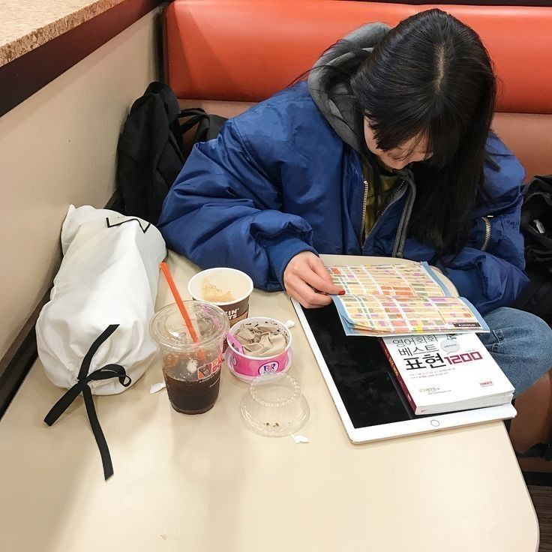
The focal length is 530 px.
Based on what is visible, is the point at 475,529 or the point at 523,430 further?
the point at 523,430

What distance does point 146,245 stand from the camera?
3.16 feet

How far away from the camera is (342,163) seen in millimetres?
1158

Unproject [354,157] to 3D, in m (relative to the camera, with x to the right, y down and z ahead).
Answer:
(0.17, -0.26, 1.14)

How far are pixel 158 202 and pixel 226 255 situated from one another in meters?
0.44

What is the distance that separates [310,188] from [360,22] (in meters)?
0.74

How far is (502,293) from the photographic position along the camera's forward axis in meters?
1.16

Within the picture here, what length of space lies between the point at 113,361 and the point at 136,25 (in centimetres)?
106

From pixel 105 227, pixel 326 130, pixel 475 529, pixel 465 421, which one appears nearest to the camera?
pixel 475 529

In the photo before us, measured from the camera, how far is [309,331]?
0.90 metres

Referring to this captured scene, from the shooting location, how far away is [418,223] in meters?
1.22

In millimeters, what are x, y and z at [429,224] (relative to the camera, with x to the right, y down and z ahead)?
(353, -118, 1215)

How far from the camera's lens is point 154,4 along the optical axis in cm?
154

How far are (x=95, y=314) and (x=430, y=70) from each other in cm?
68

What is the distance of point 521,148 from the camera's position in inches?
68.8

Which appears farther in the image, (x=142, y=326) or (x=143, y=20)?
(x=143, y=20)

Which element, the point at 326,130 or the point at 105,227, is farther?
the point at 326,130

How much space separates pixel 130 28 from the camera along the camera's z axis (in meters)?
1.37

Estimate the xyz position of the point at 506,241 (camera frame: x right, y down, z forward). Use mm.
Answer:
(553, -84, 1264)

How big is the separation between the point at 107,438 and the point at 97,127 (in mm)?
741

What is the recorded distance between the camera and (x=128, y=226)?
952 millimetres

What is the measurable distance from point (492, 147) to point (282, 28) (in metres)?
0.73

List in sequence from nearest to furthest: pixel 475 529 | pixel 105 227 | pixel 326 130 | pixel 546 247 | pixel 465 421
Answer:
pixel 475 529, pixel 465 421, pixel 105 227, pixel 326 130, pixel 546 247
